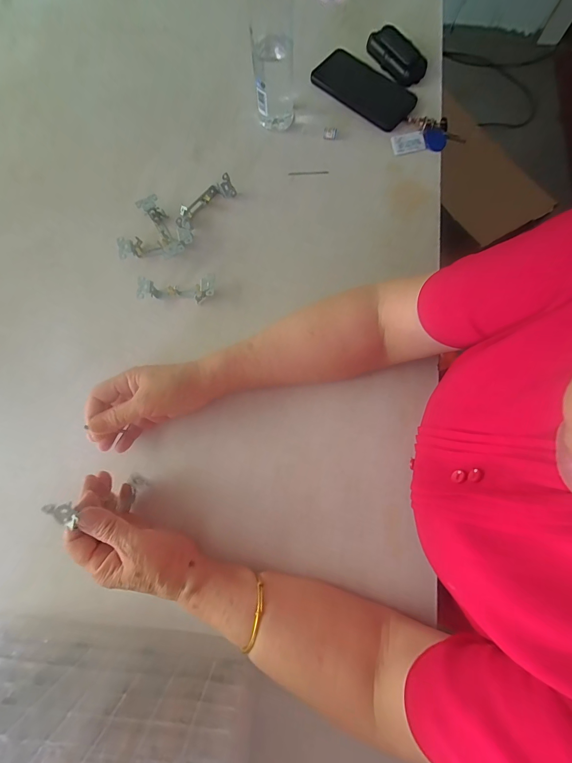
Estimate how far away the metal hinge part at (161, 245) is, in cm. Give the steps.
Endpoints: (118, 251), (193, 238)
Actual size ~ 10.8 cm
Apparent size = sqrt((193 - 118)**2 + (251 - 238)**2) = 76 px
Focal length ~ 320 px
Depth = focal length * actual size / apparent size = 320 * 10.8 / 76 = 45.5 cm
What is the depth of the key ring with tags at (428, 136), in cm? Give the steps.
Endpoints: (391, 143), (464, 139)
Actual size ~ 11.4 cm
Apparent size = sqrt((464 - 391)**2 + (143 - 139)**2) = 73 px
Depth = focal length * actual size / apparent size = 320 * 11.4 / 73 = 50.0 cm
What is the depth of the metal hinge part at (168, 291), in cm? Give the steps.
Endpoints: (137, 290), (214, 290)
Actual size ~ 10.6 cm
Apparent size = 214 - 137 = 77 px
Depth = focal length * actual size / apparent size = 320 * 10.6 / 77 = 44.1 cm
